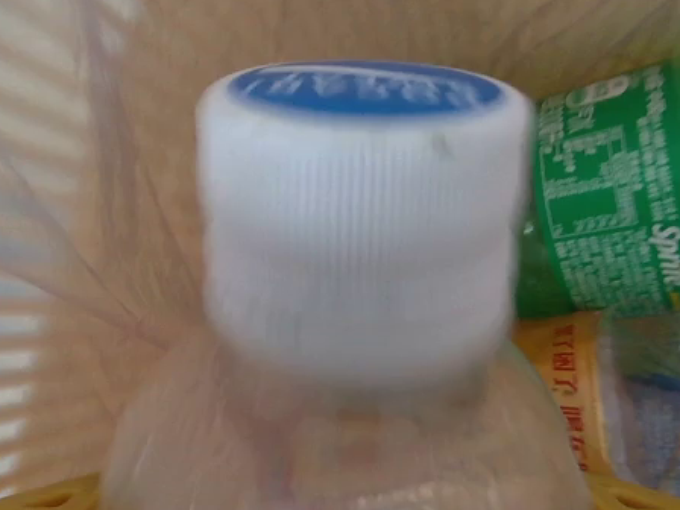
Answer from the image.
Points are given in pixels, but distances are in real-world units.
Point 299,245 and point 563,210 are 8.6 centimeters apart.
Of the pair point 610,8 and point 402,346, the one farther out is point 610,8.
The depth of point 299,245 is 7.5 centimeters.
